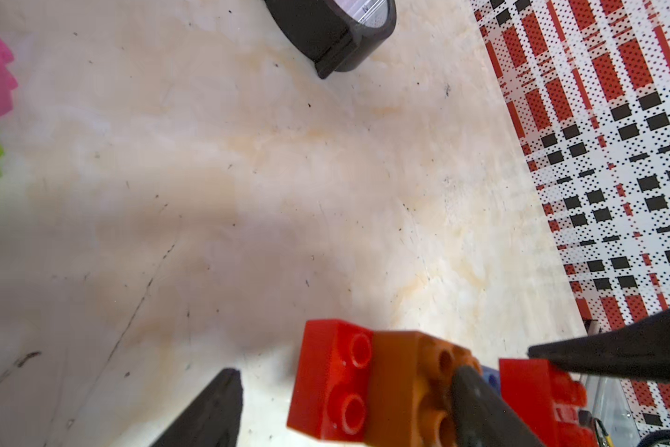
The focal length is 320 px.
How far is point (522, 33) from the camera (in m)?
0.561
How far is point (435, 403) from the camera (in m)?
0.095
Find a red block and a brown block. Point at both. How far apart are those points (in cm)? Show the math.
Red block: at (328, 403), depth ≈ 9.4 cm
Brown block: at (410, 428), depth ≈ 8.8 cm
Gap across the image ≈ 2.3 cm
Depth gap = 9.4 − 8.8 = 0.6 cm
Straight-line distance = √(gap across the image² + depth gap²) = √(2.3² + 0.6²) = 2.4 cm
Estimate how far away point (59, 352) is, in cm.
11.2
